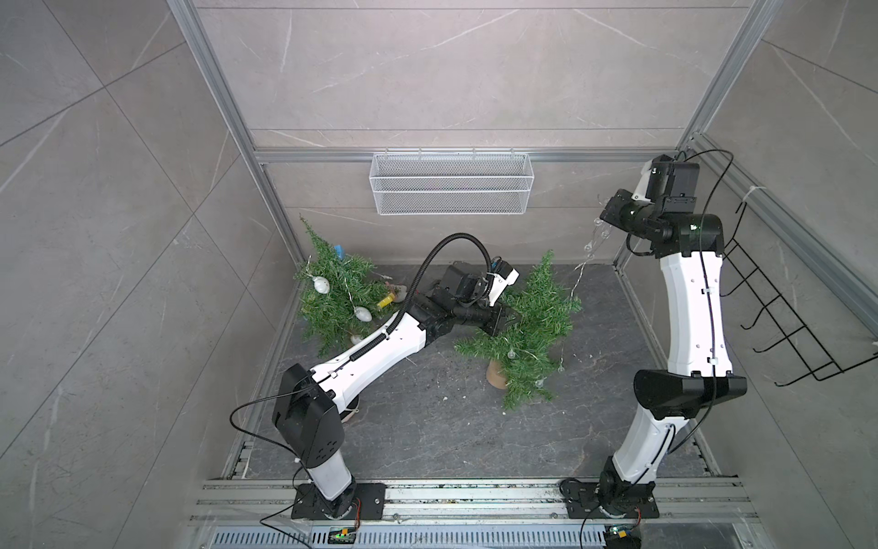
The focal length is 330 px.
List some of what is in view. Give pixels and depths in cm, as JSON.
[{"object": "metal base rail", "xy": [722, 501], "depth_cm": 76.8}, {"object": "black wire hook rack", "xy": [769, 303], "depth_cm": 69.6}, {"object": "white wire mesh basket", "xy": [408, 190], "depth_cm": 89.9}]
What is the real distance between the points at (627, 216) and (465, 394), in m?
0.588
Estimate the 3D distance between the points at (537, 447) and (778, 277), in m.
0.640
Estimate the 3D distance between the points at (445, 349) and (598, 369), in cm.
45.0
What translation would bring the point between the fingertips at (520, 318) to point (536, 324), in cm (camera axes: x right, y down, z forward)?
3.8, 1.4, 0.9
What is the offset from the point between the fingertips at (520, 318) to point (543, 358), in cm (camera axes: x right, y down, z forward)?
3.8, 8.1, -4.1
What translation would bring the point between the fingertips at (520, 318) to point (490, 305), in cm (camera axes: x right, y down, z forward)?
-7.5, -3.1, -6.5
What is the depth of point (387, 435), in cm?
84.9
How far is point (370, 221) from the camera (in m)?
1.127
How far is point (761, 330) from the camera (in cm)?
72.7
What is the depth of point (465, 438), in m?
0.847
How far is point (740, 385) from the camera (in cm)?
46.0
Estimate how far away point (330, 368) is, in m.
0.470
